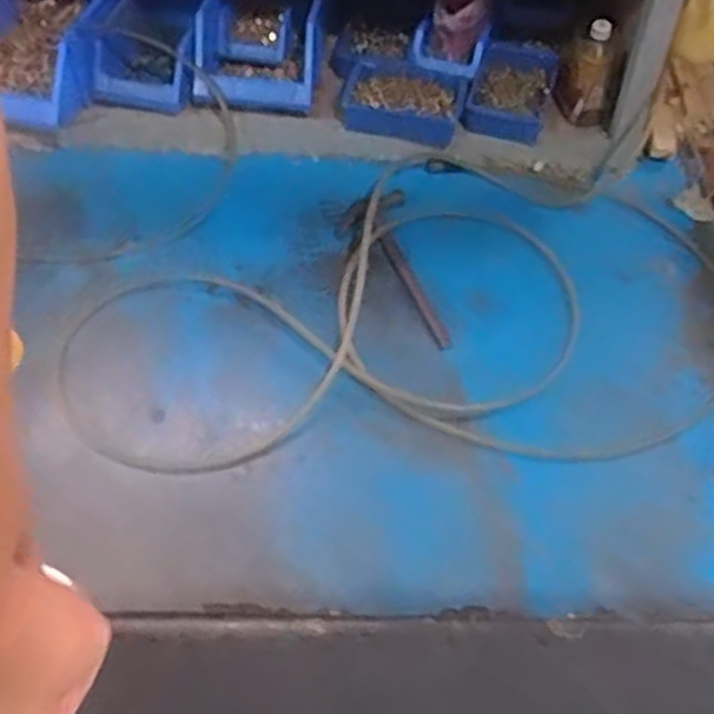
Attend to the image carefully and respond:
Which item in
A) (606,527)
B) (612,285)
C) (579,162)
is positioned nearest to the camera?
(606,527)

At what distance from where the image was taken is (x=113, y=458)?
1168mm

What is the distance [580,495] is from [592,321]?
286 mm

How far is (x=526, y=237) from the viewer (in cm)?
135.7

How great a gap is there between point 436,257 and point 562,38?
48.3 cm

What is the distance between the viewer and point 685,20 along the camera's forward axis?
1.283 m

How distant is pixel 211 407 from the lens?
1.214 meters

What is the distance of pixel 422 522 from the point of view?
1145 millimetres

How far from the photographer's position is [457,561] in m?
1.120

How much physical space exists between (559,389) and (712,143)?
1.923 ft

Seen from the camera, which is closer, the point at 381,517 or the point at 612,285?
the point at 381,517

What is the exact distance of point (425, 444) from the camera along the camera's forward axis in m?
1.176

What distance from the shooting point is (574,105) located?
1470 millimetres

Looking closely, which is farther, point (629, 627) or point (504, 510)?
point (504, 510)

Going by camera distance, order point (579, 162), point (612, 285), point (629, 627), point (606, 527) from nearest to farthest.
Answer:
point (629, 627) → point (606, 527) → point (612, 285) → point (579, 162)

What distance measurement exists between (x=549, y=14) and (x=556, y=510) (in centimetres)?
84.7

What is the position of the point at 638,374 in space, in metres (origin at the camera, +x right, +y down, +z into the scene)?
(0.399, 0.024, 1.216)

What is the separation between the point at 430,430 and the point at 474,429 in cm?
5.9

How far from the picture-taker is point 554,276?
1318mm

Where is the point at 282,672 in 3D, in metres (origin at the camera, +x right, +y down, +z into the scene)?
(-0.063, 0.267, 0.748)

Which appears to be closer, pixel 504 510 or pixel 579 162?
pixel 504 510

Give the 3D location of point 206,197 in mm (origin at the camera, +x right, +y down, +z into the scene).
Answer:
(-247, -263, 1443)

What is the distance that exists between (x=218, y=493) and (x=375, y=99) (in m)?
0.717
